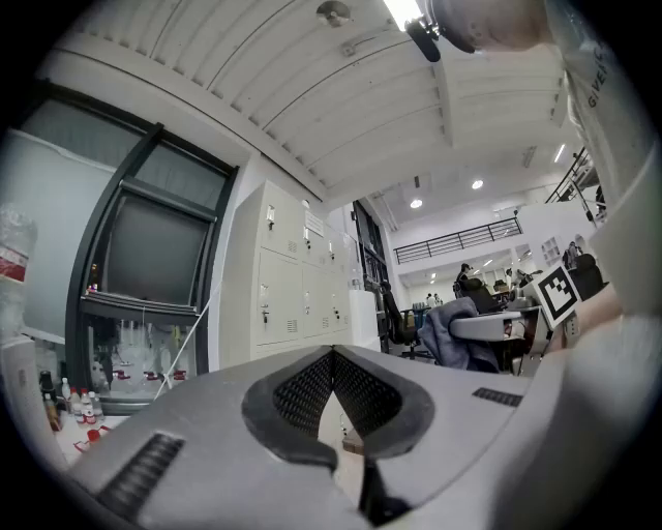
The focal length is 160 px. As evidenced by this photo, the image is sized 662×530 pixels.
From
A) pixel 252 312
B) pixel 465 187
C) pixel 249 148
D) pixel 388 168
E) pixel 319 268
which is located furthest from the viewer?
pixel 465 187

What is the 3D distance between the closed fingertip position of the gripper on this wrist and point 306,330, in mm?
826

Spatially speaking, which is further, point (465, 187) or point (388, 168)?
point (465, 187)

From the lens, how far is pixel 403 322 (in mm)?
1900

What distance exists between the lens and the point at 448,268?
5.844m

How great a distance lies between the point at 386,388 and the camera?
57mm

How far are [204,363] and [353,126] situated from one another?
2596 mm

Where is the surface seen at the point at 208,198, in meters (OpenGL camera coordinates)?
(-1.244, 0.679, -1.267)

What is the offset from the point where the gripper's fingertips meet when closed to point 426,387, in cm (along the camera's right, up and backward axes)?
(3.0, 0.5, 6.3)

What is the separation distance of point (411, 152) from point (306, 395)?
239.7 centimetres

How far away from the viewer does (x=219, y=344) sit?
2.447ft

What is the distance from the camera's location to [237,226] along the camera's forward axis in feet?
3.010

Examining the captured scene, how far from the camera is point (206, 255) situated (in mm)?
1052

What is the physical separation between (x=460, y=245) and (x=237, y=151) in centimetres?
752.3

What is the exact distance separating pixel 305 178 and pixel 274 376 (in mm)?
2232

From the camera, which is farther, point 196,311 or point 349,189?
point 349,189

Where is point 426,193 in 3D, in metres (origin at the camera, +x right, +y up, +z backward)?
(3.545, 2.699, -5.005)

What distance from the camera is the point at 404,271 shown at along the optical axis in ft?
21.264

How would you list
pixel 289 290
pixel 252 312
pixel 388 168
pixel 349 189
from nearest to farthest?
pixel 252 312 → pixel 289 290 → pixel 388 168 → pixel 349 189

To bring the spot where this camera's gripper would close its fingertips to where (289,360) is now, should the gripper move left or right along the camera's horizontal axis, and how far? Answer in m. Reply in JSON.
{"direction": "left", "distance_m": 0.033}

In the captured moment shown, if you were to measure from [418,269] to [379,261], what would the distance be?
2.334m

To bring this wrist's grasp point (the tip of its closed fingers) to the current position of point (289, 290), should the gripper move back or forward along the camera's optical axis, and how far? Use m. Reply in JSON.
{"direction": "forward", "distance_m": 0.710}

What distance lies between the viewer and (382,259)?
5.589 metres

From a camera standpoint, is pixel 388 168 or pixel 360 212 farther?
pixel 360 212

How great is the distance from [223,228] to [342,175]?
5.688 ft

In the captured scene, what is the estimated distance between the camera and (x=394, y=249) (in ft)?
22.576

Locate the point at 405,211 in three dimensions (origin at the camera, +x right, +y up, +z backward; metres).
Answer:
(3.143, 2.269, -6.054)
